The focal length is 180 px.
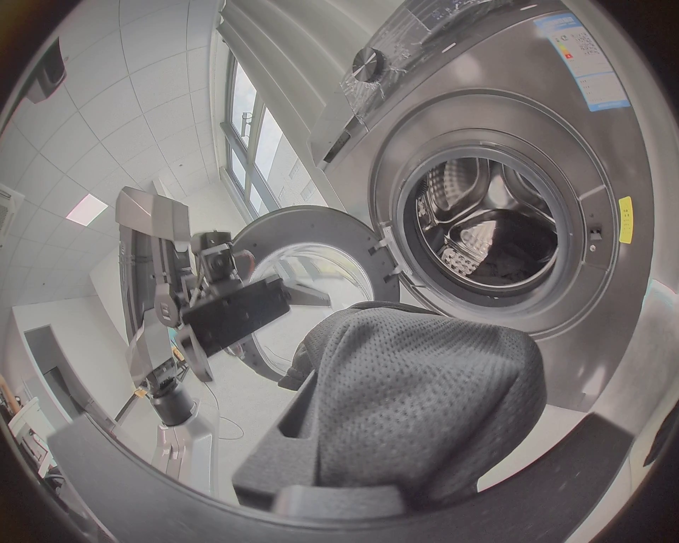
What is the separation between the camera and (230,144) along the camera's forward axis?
2.19 metres

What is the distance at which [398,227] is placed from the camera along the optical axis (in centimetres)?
37.9

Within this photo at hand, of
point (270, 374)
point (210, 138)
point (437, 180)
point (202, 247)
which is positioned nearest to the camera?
point (202, 247)

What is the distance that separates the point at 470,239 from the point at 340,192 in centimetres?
46.2

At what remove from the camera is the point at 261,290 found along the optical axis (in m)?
0.18

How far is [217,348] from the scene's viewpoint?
144 millimetres

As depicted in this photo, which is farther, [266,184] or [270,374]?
[266,184]

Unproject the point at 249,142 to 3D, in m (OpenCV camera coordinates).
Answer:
(-1.172, -1.666, 1.935)

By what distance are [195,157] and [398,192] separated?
3.71 meters

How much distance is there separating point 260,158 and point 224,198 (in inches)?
73.05

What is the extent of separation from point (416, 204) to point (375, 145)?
5.86 inches

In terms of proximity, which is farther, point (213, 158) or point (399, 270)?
point (213, 158)

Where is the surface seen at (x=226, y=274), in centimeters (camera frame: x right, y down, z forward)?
(-11.3, 0.4, 16.6)

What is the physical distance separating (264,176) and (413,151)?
2711mm

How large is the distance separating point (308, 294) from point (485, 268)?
51.0cm

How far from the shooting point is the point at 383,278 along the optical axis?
1.400ft

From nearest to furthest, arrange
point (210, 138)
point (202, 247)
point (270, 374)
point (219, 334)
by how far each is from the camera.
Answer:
1. point (219, 334)
2. point (202, 247)
3. point (270, 374)
4. point (210, 138)

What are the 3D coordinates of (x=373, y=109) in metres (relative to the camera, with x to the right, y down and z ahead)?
(0.055, -0.265, 0.238)

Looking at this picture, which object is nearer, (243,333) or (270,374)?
(243,333)

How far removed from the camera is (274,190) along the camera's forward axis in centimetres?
237.4

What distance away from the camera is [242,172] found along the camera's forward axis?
2804 mm

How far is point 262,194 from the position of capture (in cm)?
247.5

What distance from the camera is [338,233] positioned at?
0.39 metres
